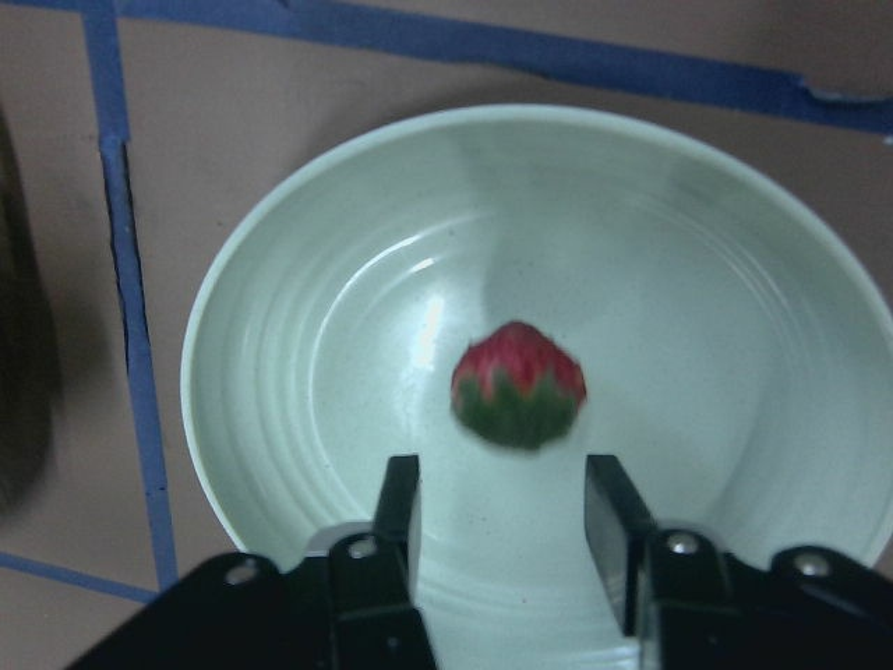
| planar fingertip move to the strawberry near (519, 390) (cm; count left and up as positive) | (-0.4, +2.1) |
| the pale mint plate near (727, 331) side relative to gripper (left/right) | right |
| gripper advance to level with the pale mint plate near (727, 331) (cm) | 1.9 |
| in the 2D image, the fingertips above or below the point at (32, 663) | above |
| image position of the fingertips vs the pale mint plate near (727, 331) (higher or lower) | lower |
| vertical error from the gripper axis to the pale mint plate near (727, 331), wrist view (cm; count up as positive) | +3.6 |
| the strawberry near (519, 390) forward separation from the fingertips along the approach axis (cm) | 1.6 |
